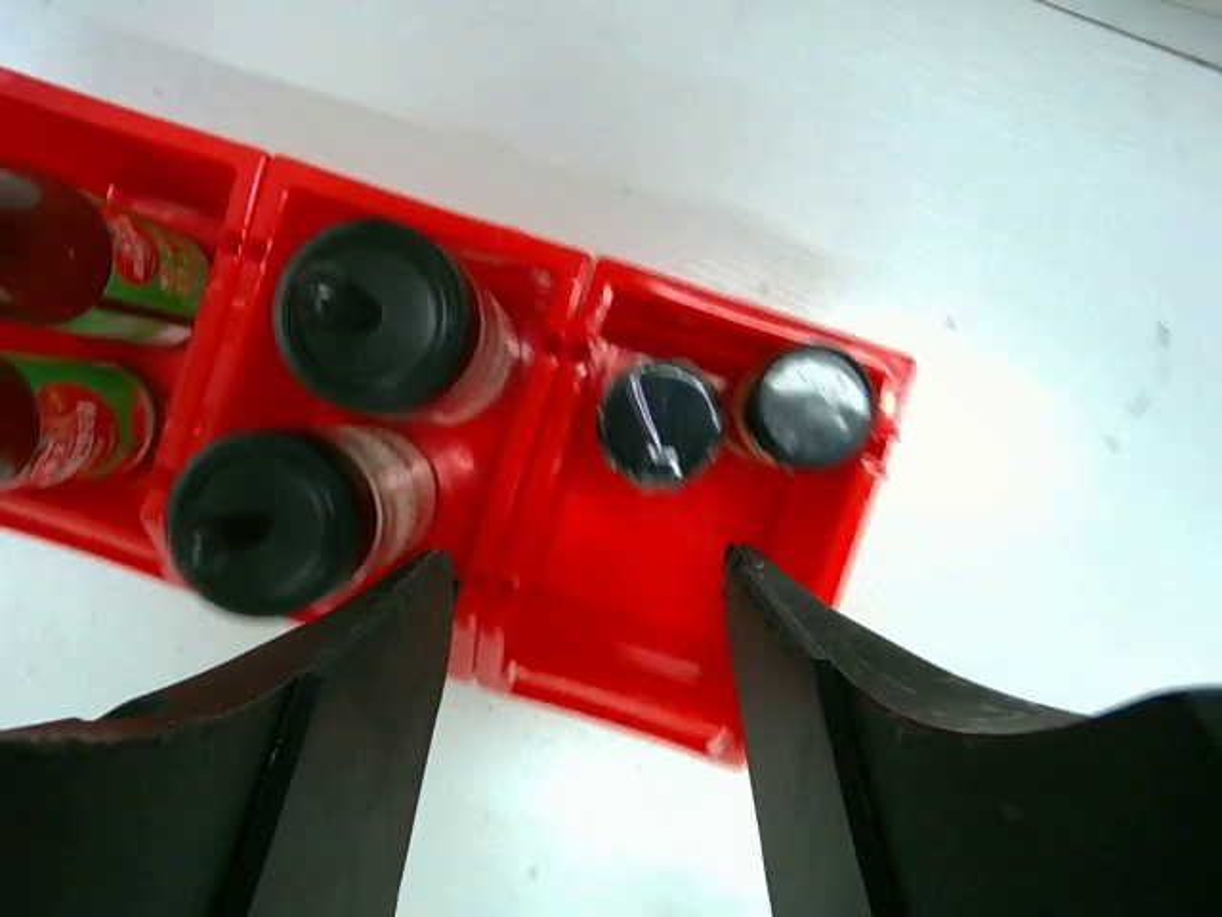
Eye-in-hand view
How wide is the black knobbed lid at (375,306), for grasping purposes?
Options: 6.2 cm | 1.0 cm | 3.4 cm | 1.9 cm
6.2 cm
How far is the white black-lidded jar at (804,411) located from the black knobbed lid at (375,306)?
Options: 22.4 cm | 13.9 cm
13.9 cm
